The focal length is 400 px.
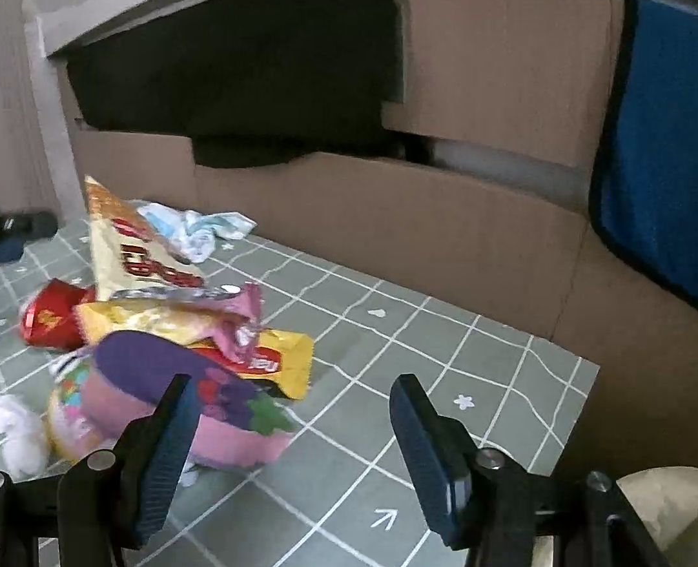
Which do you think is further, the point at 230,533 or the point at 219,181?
the point at 219,181

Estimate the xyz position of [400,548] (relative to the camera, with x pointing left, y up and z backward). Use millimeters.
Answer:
(-30, -130, -165)

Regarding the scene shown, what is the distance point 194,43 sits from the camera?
1.132 feet

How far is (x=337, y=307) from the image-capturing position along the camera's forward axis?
33.2 cm

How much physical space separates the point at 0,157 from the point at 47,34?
0.285 metres

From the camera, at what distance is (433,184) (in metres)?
0.301

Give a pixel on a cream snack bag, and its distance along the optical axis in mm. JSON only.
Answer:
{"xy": [122, 240], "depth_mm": 279}

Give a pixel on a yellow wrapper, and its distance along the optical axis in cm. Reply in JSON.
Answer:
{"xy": [277, 363], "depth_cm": 25.6}

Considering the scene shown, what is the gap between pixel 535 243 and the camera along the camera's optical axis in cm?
27.4

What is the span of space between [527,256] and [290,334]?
0.618 feet

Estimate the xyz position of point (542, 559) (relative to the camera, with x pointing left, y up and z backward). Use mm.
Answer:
(-94, -125, -135)

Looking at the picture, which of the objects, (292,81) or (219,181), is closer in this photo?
(292,81)

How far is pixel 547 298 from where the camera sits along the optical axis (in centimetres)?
28.5

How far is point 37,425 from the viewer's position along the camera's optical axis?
17.4 centimetres

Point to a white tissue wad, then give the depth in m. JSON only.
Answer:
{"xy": [15, 431], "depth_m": 0.161}

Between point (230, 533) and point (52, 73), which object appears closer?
point (230, 533)

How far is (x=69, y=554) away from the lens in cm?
4.1

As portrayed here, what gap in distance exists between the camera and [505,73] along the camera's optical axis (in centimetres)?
22.8

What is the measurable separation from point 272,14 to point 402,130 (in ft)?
0.503

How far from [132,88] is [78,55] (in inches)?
8.16
